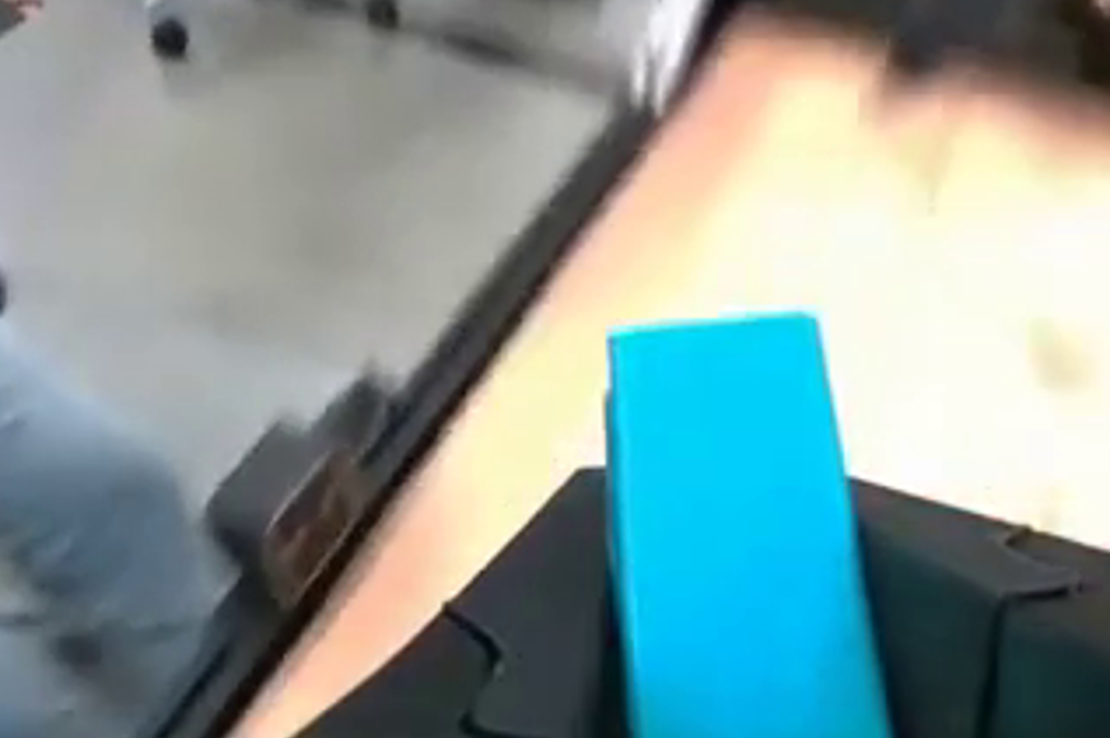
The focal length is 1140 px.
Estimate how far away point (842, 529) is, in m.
0.08
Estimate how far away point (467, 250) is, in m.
1.73
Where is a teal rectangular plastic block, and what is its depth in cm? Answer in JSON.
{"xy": [737, 620], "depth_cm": 7.6}
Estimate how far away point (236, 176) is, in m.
1.82
